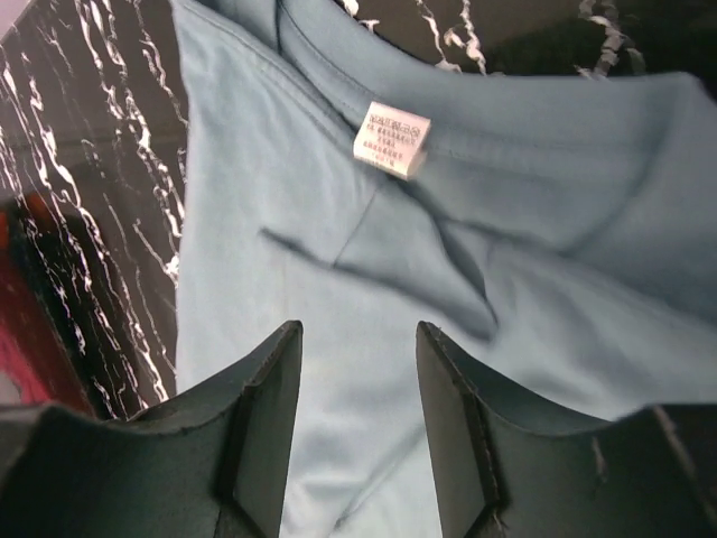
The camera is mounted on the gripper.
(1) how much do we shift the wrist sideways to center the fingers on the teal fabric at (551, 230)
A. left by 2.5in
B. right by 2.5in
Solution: B. right by 2.5in
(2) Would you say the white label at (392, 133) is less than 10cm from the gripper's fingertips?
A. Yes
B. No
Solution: A. Yes
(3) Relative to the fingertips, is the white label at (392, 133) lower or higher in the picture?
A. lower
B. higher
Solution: B. higher
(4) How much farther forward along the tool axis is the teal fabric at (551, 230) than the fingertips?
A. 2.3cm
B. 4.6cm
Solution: A. 2.3cm
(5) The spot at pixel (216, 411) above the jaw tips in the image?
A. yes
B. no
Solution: B. no
